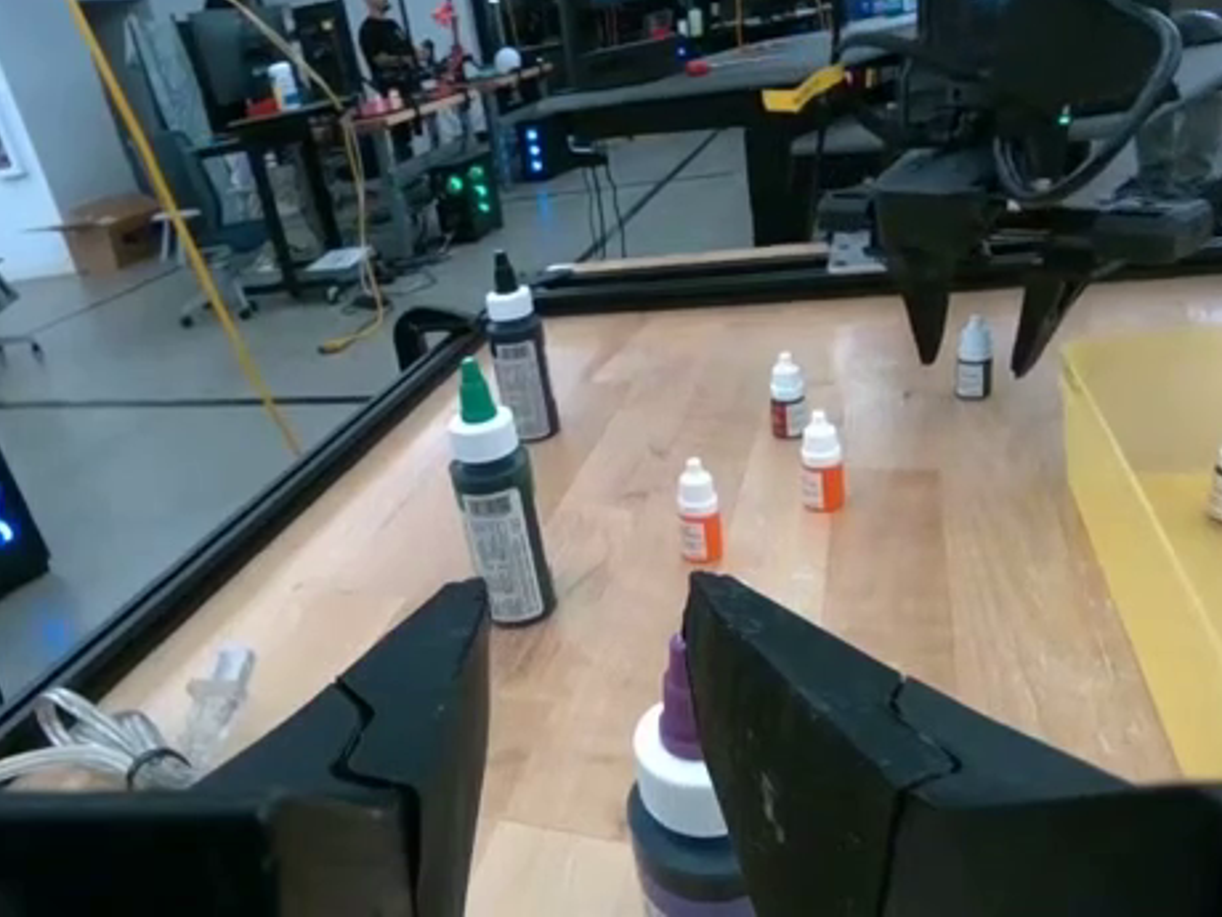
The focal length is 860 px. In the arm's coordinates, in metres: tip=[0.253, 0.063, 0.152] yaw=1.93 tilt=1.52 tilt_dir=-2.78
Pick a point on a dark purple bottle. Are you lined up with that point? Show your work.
Dark purple bottle: at (673, 788)
Where the gripper would land if lowered vertically: below the image
Offset right in the image ≈ 0.015 m
Offset up in the image ≈ 0.067 m
Image right, in the arm's axes = (cos(yaw), sin(yaw)) = (cos(1.93), sin(1.93)) = (-0.352, 0.936)
Image up, in the arm's axes = (-sin(yaw), cos(yaw)) = (-0.936, -0.352)
Move = offset right · image right + offset up · image up = 0.015 · (-0.352, 0.936) + 0.067 · (-0.936, -0.352) = (-0.068, -0.010) m
New position = tip + move = (0.253, 0.063) + (-0.068, -0.010) = (0.185, 0.053) m
Length of the move = √((-0.068)² + (-0.010)²) = 0.069 m
Lined up (within 0.02 m)? 0.069 ≥ 0.02, so no
